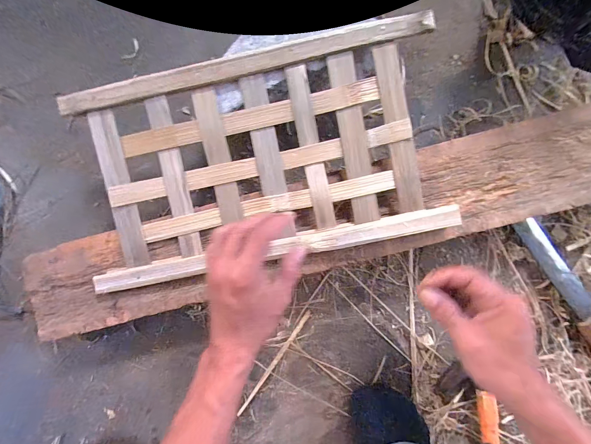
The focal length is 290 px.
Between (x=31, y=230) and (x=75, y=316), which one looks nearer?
(x=75, y=316)

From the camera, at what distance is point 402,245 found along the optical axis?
0.338 metres

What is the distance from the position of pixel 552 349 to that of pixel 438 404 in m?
0.161

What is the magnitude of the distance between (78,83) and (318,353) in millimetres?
494

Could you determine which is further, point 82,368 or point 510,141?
point 82,368

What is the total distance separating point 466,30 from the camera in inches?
15.03

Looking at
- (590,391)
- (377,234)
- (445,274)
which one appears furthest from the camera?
(590,391)

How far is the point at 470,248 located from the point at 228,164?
1.070 feet

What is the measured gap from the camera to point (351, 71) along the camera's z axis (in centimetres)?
31.7

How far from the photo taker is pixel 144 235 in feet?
1.106

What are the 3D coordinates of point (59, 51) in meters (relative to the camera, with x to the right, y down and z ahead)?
(-0.328, -0.237, 0.395)

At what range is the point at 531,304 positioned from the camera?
14.84 inches

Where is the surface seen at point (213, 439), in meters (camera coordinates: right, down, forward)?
(-0.066, 0.176, 0.234)

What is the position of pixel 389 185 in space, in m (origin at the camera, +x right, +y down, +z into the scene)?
(0.106, -0.041, 0.326)

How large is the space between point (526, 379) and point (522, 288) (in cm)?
18.8

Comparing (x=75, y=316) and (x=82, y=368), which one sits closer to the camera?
(x=75, y=316)

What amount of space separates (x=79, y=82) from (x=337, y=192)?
0.389 metres

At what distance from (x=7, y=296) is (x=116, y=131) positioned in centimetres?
28.3

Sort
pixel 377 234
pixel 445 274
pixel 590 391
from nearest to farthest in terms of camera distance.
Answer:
1. pixel 445 274
2. pixel 377 234
3. pixel 590 391

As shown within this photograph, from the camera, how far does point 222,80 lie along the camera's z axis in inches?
12.73

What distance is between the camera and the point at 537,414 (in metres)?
0.227

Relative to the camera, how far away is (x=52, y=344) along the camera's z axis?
1.275 ft

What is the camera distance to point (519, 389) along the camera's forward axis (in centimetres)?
23.2
